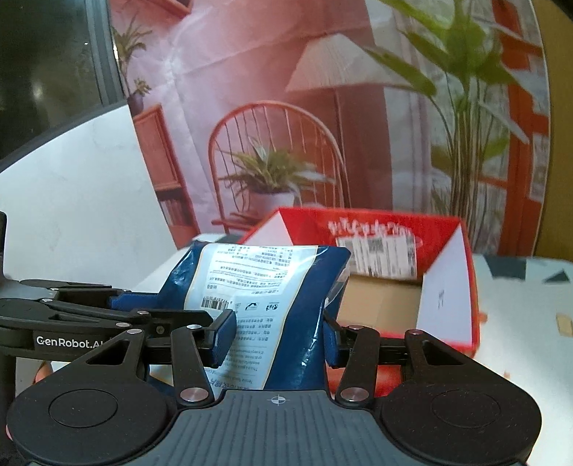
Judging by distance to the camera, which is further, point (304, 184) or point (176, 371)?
point (304, 184)

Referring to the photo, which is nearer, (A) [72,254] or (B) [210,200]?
(B) [210,200]

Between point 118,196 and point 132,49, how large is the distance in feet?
2.073

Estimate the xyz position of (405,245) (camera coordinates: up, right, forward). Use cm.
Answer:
(-1.7, 17.9, 38.2)

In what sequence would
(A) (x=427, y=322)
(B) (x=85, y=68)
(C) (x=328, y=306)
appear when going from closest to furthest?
(C) (x=328, y=306) → (A) (x=427, y=322) → (B) (x=85, y=68)

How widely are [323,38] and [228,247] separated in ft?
1.759

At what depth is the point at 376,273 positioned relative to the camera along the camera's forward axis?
16.78 inches

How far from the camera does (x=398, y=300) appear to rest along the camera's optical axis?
384 mm

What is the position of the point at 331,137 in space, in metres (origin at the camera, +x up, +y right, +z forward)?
(0.219, 0.104, 0.595)

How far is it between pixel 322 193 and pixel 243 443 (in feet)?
2.179

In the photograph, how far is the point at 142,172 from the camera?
1057 millimetres

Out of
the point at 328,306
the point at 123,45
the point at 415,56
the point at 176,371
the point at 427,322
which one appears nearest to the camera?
the point at 176,371

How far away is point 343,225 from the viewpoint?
0.421m

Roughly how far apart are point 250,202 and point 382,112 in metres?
0.449

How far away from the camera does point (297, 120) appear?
23.92 inches

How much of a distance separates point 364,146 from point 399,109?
0.121 m

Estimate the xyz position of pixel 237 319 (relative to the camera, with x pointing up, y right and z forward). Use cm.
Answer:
(-4.7, -2.7, 14.3)

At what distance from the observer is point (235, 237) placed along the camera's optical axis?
0.709 metres

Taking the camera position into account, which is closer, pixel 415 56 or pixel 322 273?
pixel 322 273

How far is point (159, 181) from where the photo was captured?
0.919 meters

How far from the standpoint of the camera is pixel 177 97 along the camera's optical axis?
0.706 metres

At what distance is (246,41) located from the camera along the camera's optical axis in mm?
542

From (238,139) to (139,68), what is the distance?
0.475m
